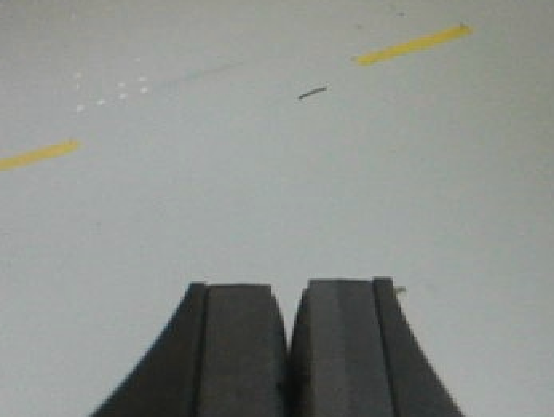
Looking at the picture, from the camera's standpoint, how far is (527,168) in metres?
1.454

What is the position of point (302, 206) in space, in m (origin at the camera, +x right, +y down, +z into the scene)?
(0.048, -0.003, 1.491)

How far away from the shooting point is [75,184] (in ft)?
5.506

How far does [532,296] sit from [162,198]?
0.736 m

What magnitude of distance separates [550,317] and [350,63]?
84.1cm

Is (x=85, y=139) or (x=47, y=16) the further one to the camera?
(x=47, y=16)

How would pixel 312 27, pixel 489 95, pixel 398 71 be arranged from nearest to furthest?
pixel 489 95 → pixel 398 71 → pixel 312 27

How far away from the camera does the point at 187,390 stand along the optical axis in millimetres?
118

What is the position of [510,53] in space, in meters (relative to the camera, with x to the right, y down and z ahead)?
(0.523, -0.347, 1.739)

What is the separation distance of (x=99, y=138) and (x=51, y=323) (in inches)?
21.12

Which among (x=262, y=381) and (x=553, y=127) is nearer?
(x=262, y=381)

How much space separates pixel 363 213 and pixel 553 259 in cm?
34.0

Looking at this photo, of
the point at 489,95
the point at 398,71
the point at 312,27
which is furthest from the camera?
the point at 312,27

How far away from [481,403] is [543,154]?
55.7 centimetres

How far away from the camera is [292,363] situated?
13.7 cm

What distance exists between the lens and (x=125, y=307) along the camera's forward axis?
4.554ft

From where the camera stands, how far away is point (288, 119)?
1.718 metres

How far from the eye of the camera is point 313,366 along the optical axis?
0.126 meters

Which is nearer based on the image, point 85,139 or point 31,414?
point 31,414

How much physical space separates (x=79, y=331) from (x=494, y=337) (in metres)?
0.680

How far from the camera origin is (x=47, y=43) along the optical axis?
220.8cm

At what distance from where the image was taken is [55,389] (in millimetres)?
1287

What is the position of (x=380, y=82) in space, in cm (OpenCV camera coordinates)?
(23.4, -28.4, 175.3)
